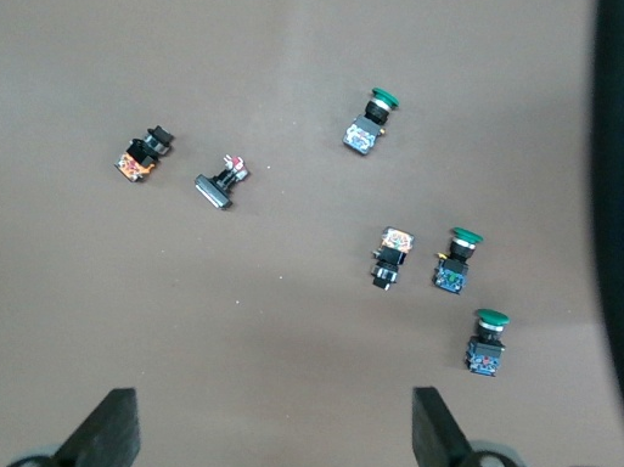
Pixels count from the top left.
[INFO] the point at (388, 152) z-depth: 60.9 centimetres.
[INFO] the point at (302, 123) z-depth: 61.2 centimetres.
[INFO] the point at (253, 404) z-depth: 64.0 centimetres.
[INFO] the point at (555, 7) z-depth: 58.8 centimetres.
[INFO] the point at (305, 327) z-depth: 62.9 centimetres.
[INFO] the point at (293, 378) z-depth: 63.5 centimetres.
